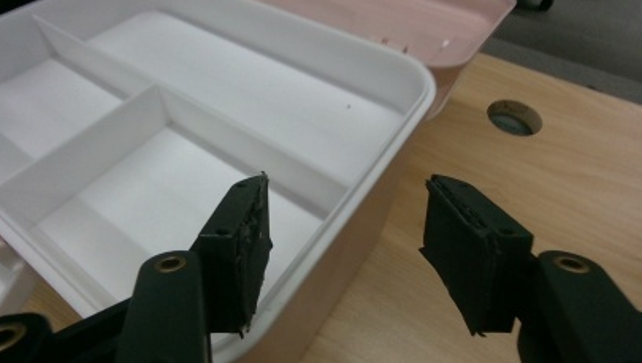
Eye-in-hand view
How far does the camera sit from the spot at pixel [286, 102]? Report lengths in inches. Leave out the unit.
7.0

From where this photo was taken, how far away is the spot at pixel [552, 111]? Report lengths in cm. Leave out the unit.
33.2

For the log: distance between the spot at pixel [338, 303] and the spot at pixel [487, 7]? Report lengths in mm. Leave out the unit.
239

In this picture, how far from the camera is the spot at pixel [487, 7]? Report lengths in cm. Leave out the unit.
25.5

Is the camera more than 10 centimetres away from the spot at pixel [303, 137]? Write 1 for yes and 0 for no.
1

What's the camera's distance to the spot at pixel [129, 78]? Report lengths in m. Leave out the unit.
0.176

